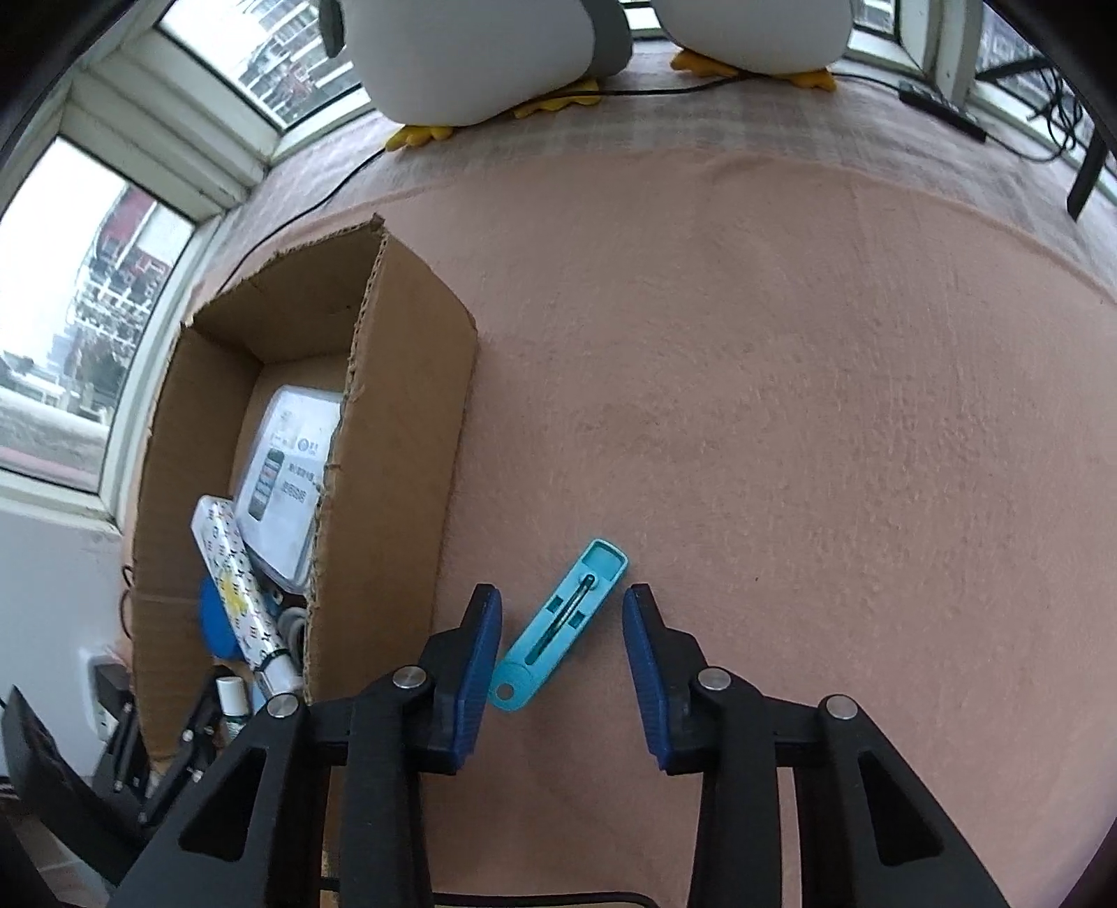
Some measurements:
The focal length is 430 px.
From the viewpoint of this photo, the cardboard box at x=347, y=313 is 0.15m away.
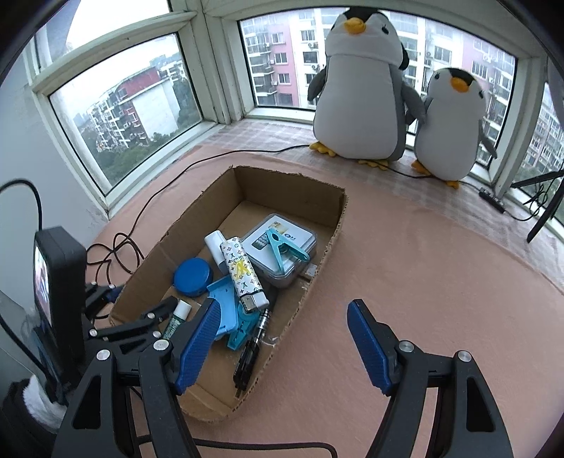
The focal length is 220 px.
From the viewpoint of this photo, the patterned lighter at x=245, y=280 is 0.20m away.
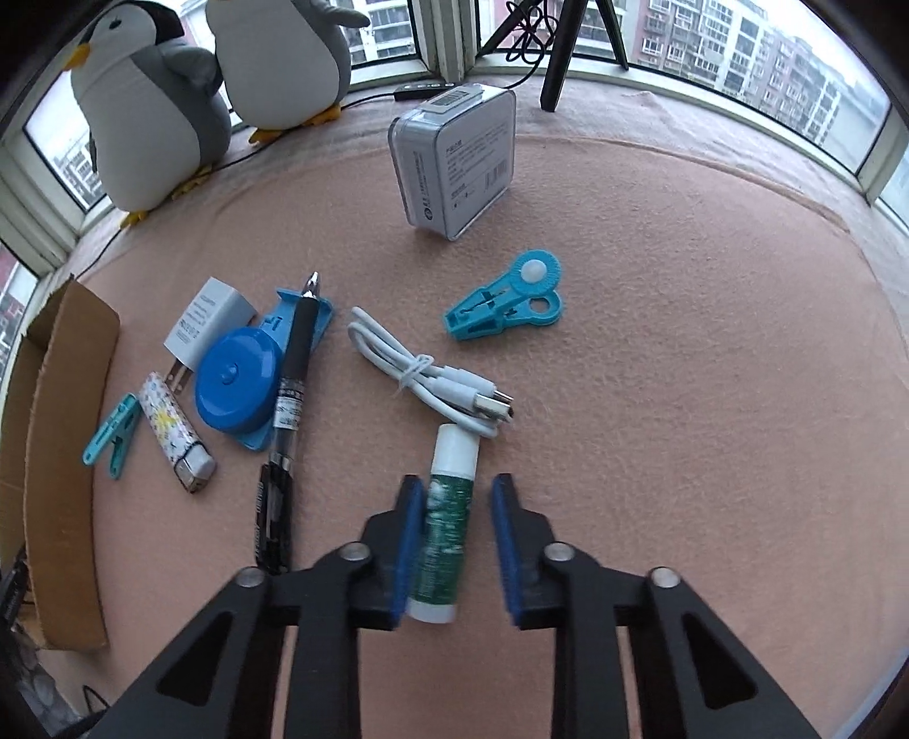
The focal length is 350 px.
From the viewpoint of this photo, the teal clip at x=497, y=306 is 0.13m away.
